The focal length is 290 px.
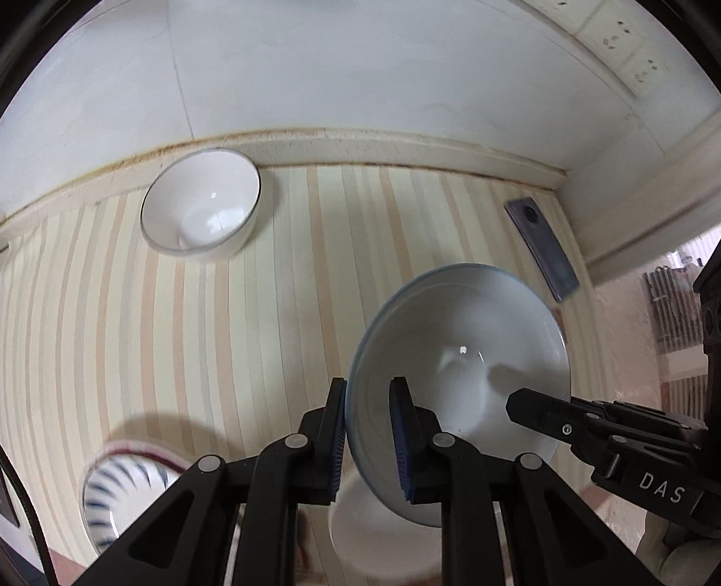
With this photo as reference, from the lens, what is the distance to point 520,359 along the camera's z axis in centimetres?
13.4

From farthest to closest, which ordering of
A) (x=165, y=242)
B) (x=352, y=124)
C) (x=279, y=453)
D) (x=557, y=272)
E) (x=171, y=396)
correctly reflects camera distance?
(x=557, y=272) → (x=352, y=124) → (x=165, y=242) → (x=171, y=396) → (x=279, y=453)

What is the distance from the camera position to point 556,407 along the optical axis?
0.318 ft

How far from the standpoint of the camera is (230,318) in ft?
0.80

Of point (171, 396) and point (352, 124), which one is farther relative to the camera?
point (352, 124)

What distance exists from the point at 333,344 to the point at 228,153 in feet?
0.71

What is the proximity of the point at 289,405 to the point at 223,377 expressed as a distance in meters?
0.06

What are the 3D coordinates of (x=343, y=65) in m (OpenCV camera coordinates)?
(-0.017, -0.215, 0.207)

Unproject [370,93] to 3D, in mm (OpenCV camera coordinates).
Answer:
(9, -208, 245)

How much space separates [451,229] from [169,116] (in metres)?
0.35

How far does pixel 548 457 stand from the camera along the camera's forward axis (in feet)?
0.33

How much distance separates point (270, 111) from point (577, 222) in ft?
1.69

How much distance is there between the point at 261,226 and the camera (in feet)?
0.91

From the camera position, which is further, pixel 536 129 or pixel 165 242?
pixel 536 129

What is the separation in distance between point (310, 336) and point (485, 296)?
0.17 metres

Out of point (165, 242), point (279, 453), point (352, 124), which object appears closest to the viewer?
point (279, 453)

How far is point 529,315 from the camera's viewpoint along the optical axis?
0.13 m

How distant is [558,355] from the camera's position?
4.65 inches

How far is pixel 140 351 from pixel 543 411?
315 millimetres

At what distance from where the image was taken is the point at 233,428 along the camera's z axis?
0.21 metres

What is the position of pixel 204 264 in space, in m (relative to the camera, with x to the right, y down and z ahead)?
(-0.153, -0.029, 0.252)

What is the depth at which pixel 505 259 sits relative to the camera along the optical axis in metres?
0.33
